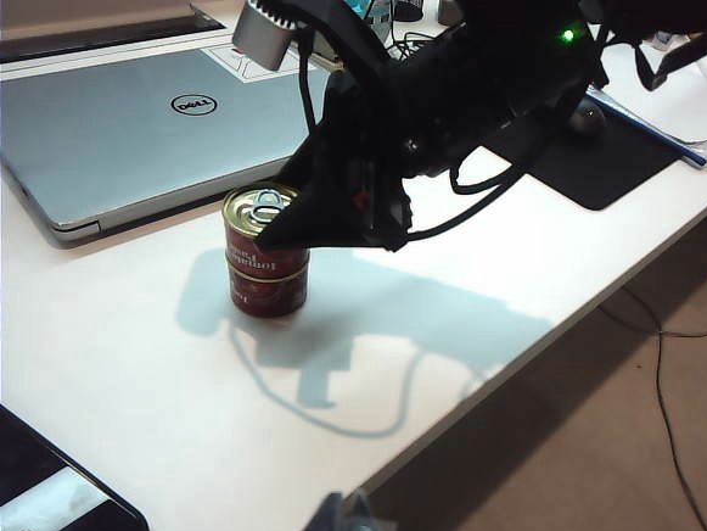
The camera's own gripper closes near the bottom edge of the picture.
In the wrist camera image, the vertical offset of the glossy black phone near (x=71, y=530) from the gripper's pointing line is fourteen centimetres down.
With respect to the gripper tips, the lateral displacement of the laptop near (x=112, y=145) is twenty-three centimetres left.
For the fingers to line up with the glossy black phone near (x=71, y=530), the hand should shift fourteen centimetres left.
